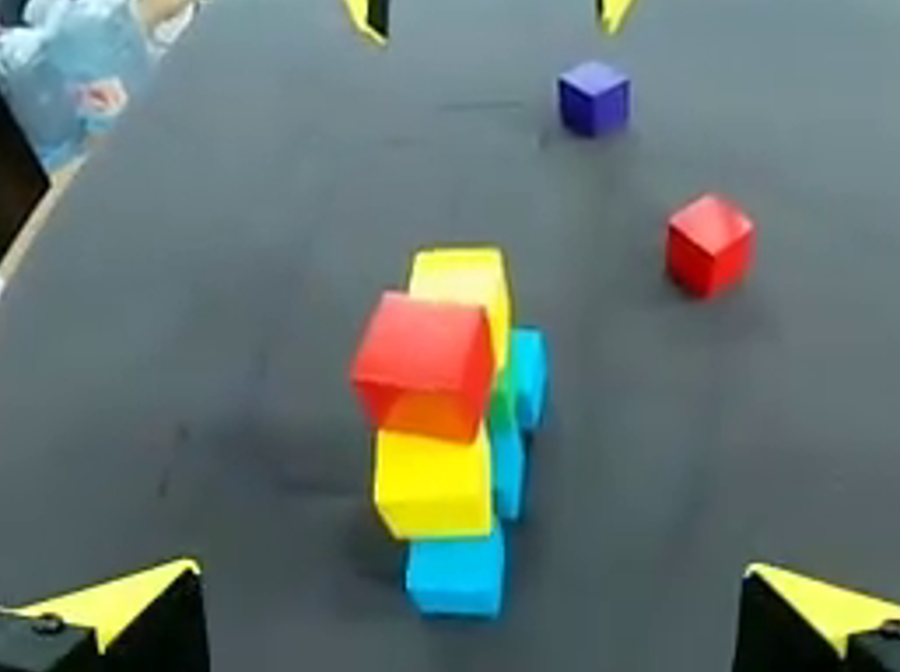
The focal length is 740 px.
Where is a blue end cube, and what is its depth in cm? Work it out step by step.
Position in the image: (453, 579)
Endpoints: (407, 574), (502, 574)
Apparent size = 502 - 407 = 95 px
Physical size ≈ 3.3 cm
Distance = focal length · physical size / apparent size = 740 · 3.3 / 95 = 25.7 cm
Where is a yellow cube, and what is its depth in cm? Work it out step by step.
Position in the image: (428, 484)
Endpoints: (375, 487), (491, 483)
Apparent size = √((491 - 375)² + (487 - 483)²) = 116 px
Physical size ≈ 3.3 cm
Distance = focal length · physical size / apparent size = 740 · 3.3 / 116 = 21.1 cm
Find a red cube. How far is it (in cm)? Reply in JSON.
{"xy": [709, 236], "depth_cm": 32.8}
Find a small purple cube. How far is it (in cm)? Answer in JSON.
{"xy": [593, 89], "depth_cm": 41.2}
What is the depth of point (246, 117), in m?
0.50
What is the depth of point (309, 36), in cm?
56.8
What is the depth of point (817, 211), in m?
0.37
